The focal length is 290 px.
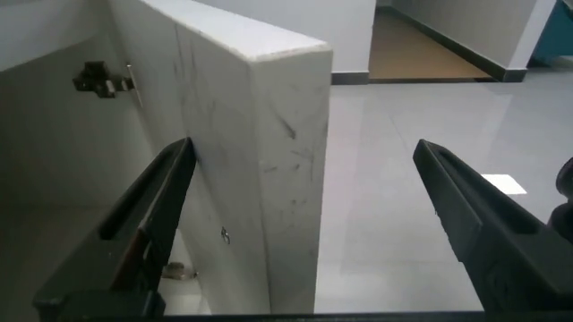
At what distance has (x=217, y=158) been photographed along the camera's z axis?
10.4 cm

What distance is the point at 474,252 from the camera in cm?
8.6

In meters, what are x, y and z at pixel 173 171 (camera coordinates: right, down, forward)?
(-0.041, 0.003, 0.105)

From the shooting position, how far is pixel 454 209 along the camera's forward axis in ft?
0.310

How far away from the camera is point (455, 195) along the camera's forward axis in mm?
95

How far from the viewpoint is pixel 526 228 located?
8.0 cm

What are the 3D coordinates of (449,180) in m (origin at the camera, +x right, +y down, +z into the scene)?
(0.057, 0.006, 0.099)

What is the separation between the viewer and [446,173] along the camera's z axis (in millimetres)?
102

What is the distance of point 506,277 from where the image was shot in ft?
0.240

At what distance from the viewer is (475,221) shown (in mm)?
84

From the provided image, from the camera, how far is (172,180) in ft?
0.345

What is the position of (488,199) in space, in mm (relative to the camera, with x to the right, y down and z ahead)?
(63, 11, 89)
